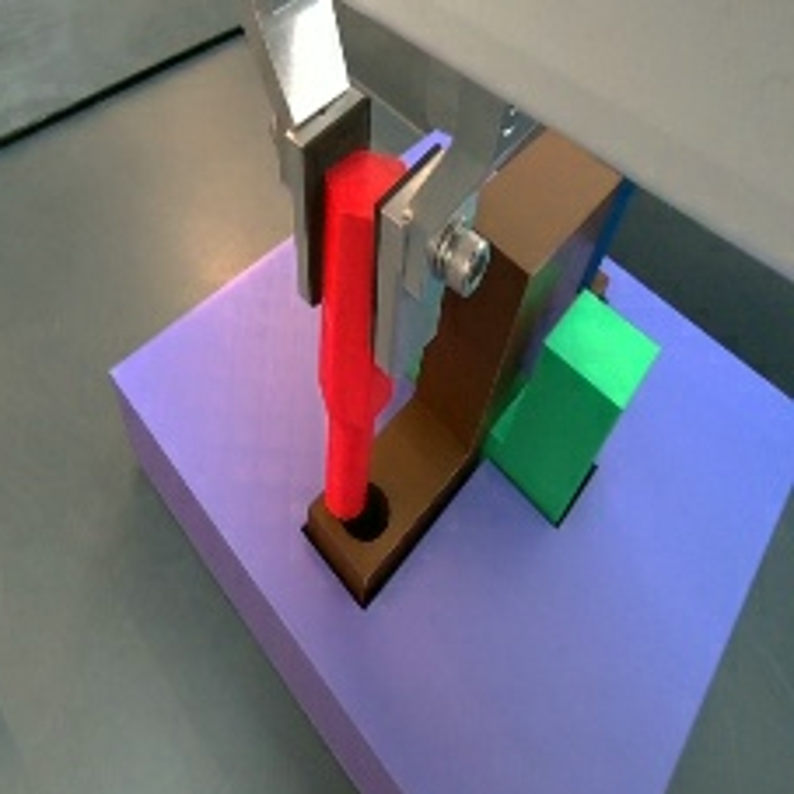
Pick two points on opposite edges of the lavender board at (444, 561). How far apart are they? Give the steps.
Actual size ≈ 24.1 cm
Edges: (280, 674), (737, 362)
Apparent size = √((737 − 280)² + (674 − 362)²) = 553 px
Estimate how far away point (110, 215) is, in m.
0.358
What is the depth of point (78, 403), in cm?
29.0
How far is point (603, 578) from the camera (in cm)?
20.6
